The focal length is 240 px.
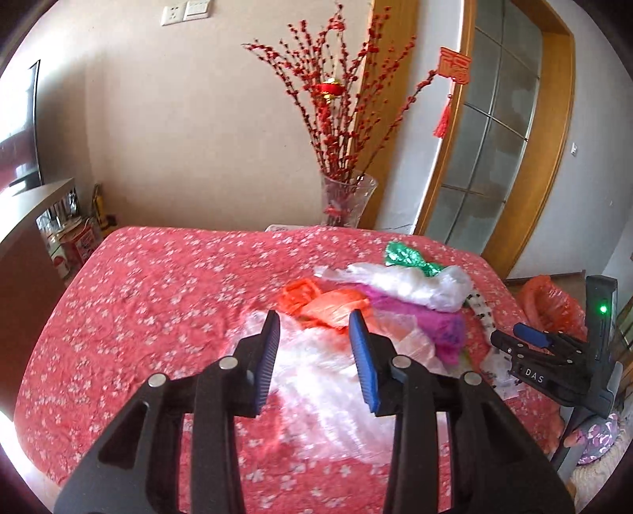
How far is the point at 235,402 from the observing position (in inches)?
2.43

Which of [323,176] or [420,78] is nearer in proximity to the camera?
[323,176]

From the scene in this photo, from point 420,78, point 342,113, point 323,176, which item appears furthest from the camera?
point 420,78

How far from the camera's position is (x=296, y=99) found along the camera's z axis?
445 millimetres

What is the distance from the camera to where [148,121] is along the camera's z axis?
1.929 feet

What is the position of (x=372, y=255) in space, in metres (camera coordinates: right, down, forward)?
(0.082, -0.005, 0.341)

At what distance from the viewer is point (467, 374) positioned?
6.5cm

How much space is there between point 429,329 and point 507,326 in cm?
18.7

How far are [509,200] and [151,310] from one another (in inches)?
76.59

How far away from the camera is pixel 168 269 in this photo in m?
0.267

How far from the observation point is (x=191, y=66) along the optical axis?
1.667ft

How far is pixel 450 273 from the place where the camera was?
0.213 m

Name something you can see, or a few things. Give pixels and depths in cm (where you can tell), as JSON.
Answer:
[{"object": "green plastic bag", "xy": [408, 257], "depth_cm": 32.8}, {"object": "clear crinkled plastic bag", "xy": [317, 399]}, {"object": "worktop", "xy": [158, 285], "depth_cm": 24.4}, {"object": "white plastic bag", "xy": [412, 283], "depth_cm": 21.2}, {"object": "magenta plastic bag", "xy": [427, 320], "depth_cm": 19.8}, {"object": "orange plastic bag", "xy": [328, 307], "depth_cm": 21.0}]

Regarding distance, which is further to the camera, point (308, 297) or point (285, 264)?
point (285, 264)

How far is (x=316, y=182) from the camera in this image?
2.730 ft

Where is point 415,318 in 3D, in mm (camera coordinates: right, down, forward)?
(82, 49, 182)

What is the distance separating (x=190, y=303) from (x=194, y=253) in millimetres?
90

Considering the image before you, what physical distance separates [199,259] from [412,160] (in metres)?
0.827
